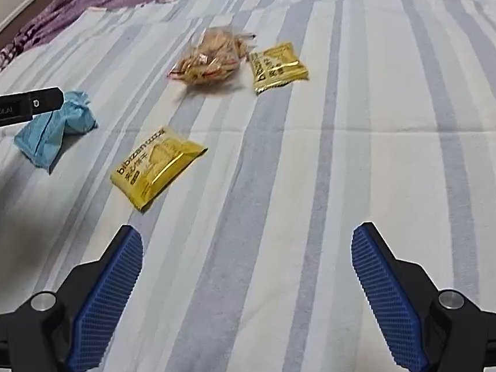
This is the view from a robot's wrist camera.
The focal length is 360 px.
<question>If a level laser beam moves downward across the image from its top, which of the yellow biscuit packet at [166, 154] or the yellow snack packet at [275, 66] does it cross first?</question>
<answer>The yellow snack packet</answer>
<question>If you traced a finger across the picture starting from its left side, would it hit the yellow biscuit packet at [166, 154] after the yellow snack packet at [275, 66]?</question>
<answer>No</answer>
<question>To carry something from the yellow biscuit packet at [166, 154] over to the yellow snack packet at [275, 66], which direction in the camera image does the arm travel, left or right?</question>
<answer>Right</answer>
